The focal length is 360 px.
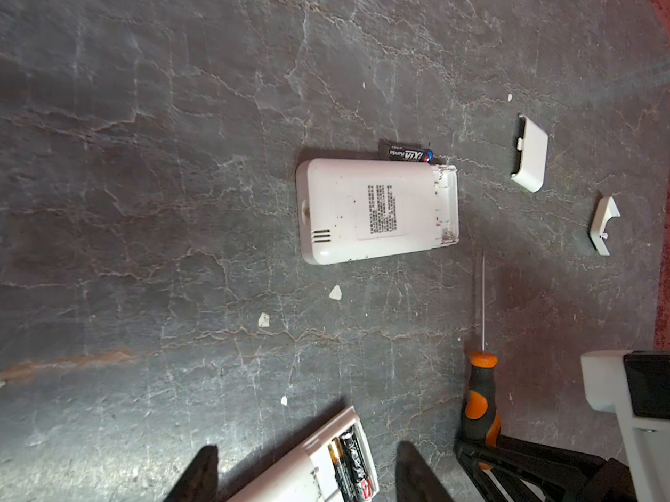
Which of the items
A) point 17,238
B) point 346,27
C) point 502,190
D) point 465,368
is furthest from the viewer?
point 502,190

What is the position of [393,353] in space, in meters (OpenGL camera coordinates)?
(0.038, -0.065, -0.243)

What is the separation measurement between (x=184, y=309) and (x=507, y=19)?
1.138 feet

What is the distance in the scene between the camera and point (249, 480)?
18.1cm

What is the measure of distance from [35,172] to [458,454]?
1.016ft

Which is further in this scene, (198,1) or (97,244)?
(198,1)

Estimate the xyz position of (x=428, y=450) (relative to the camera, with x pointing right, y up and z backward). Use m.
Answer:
(0.067, -0.136, -0.265)

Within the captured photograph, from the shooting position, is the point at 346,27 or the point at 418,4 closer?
the point at 346,27

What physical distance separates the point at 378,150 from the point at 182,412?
179mm

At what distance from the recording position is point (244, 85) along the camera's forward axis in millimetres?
180

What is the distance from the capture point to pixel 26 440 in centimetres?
12.5

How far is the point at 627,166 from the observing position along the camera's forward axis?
502 mm

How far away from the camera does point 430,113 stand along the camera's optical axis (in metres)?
0.267

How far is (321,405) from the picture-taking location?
8.18 inches

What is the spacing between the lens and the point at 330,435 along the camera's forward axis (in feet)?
0.644

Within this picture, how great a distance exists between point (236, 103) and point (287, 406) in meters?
0.152

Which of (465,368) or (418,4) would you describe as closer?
(418,4)

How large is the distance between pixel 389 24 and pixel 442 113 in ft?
0.228

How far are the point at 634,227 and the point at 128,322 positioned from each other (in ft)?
2.012

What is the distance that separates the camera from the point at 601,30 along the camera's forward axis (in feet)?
1.474

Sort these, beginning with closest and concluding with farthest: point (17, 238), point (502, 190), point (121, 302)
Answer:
point (17, 238) → point (121, 302) → point (502, 190)

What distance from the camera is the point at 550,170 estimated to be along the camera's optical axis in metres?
0.378

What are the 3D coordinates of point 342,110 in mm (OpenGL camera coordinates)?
(4, 78, -218)
